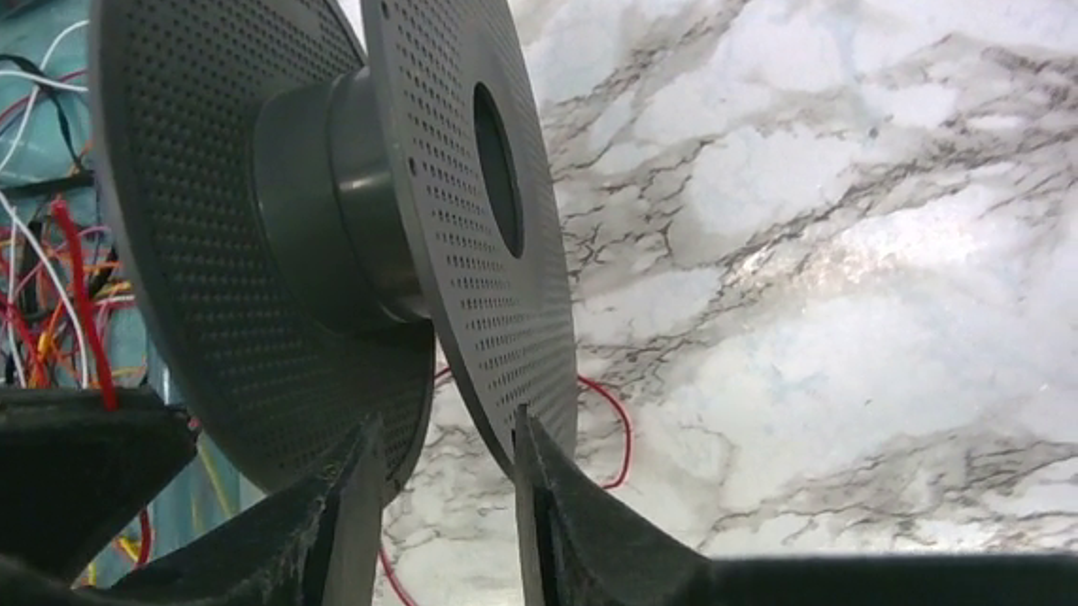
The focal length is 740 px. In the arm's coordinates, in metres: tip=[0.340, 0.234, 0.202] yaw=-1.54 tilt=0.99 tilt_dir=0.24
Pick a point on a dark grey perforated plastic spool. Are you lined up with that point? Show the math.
Dark grey perforated plastic spool: at (216, 19)
Where the gripper would land, going straight down: (591, 417)
Error right in the picture ≈ -0.067 m
Error up in the picture ≈ 0.105 m
Picture right, in the arm's axes = (cos(yaw), sin(yaw)) = (cos(-1.54), sin(-1.54)) = (0.031, -1.000)
Picture up, in the arm's axes = (-sin(yaw), cos(yaw)) = (1.000, 0.031)
Move = error right × picture right + error up × picture up = -0.067 × (0.031, -1.000) + 0.105 × (1.000, 0.031) = (0.103, 0.070) m
New position = tip + move = (0.340, 0.234) + (0.103, 0.070) = (0.443, 0.304) m
Distance to move = √(0.103² + 0.070²) = 0.125 m
Lined up (within 0.02 m)? 0.125 ≥ 0.02, so no
